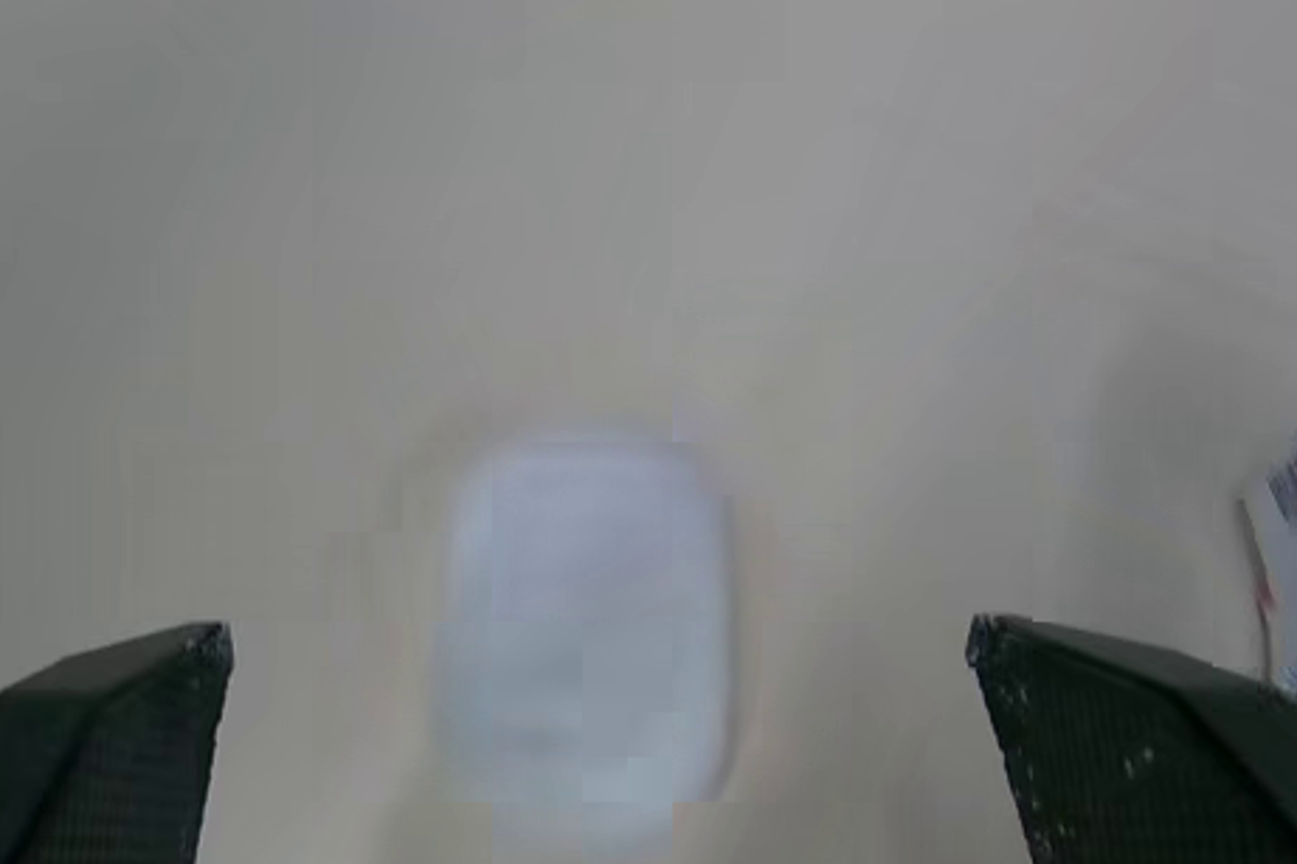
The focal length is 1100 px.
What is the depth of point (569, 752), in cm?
12.4
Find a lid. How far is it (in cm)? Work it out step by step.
Pixel: (589, 623)
Edge pixels: (440, 633), (732, 633)
Apparent size = 732 - 440 = 292 px
Physical size: about 3.4 cm
Depth = focal length * physical size / apparent size = 1100 * 3.4 / 292 = 12.8 cm
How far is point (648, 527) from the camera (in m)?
0.135
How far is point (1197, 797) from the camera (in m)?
0.068
